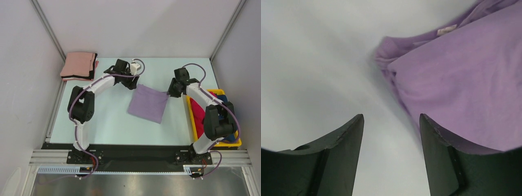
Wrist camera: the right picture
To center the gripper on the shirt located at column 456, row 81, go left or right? right
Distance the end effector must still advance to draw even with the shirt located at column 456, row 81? about 0.079 metres
